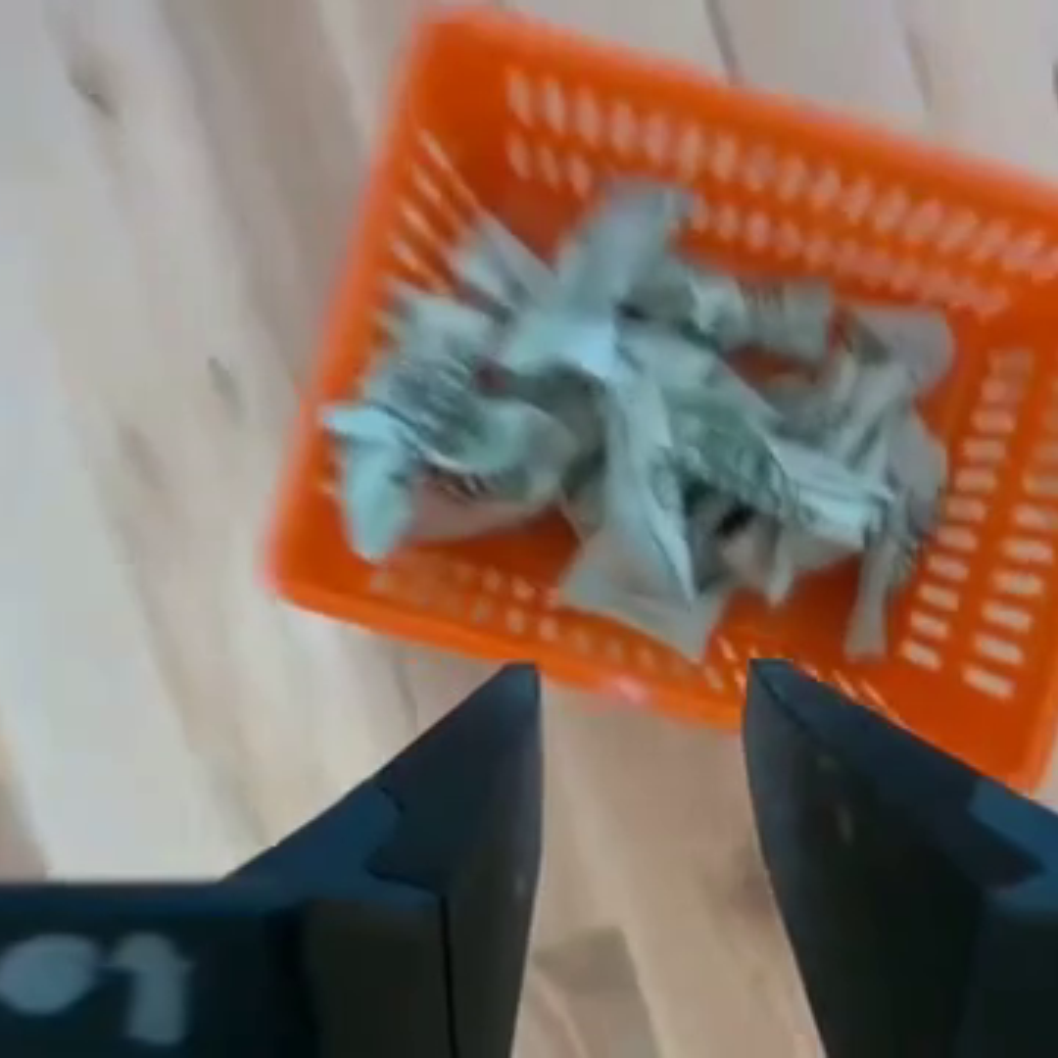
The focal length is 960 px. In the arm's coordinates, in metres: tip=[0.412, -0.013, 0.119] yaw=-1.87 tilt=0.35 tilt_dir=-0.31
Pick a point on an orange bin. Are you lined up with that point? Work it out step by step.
Orange bin: pixel (536, 116)
Where the gripper would land: (616, 634)
Error right in the image ≈ -0.016 m
Error up in the image ≈ 0.105 m
Image right, in the arm's axes = (cos(yaw), sin(yaw)) = (cos(-1.87), sin(-1.87)) = (-0.295, -0.956)
Image up, in the arm's axes = (-sin(yaw), cos(yaw)) = (0.956, -0.295)
Move = error right × image right + error up × image up = -0.016 × (-0.295, -0.956) + 0.105 × (0.956, -0.295) = (0.105, -0.016) m
Target = tip + move = (0.412, -0.013) + (0.105, -0.016) = (0.517, -0.029) m
Length of the move = √(0.105² + (-0.016)²) = 0.106 m
Lined up (within 0.02 m)? 0.106 ≥ 0.02, so no
